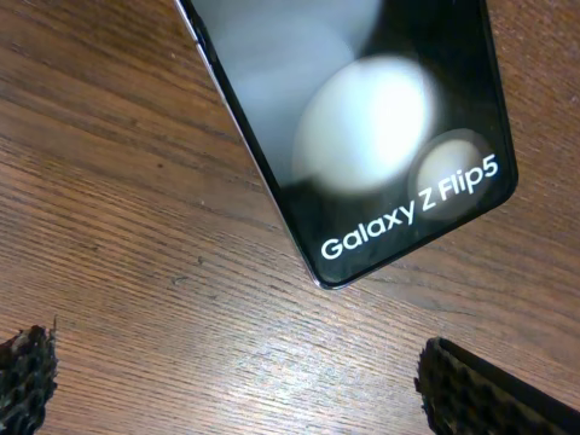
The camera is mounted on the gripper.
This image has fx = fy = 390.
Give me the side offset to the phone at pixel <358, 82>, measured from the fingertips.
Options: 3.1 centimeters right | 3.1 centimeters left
3.1 centimeters right
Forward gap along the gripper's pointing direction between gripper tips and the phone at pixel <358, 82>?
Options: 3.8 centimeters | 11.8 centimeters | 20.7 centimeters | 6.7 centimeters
3.8 centimeters
